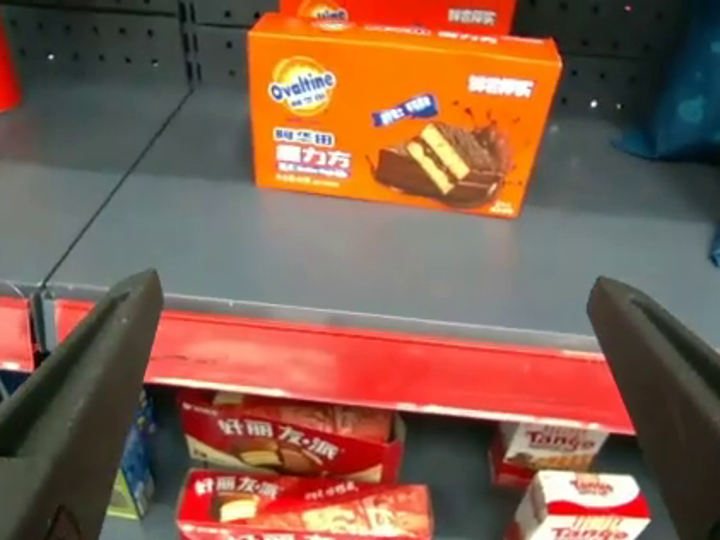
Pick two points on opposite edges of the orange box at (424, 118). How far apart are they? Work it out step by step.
True size ≈ 17.2 cm
Edges: (249, 102), (542, 129)
Apparent size = sqrt((542 - 249)^2 + (129 - 102)^2) = 294 px
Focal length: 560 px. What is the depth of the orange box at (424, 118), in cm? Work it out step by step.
Depth = focal length * true size / apparent size = 560 * 17.2 / 294 = 32.8 cm
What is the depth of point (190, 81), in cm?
52.4
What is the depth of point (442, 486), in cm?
65.0
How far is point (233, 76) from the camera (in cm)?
52.3
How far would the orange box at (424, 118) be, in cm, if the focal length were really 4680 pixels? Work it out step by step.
Depth = focal length * true size / apparent size = 4680 * 17.2 / 294 = 273.8 cm
